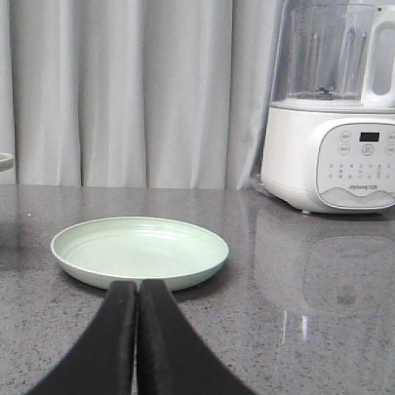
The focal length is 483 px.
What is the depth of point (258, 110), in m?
0.92
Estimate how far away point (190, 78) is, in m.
0.91
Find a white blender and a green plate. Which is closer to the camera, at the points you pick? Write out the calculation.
White blender: at (341, 99), depth ~ 79.7 cm
Green plate: at (139, 250), depth ~ 58.3 cm
Depths: 58.3 < 79.7
Closer to the camera: green plate
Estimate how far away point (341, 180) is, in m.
0.74
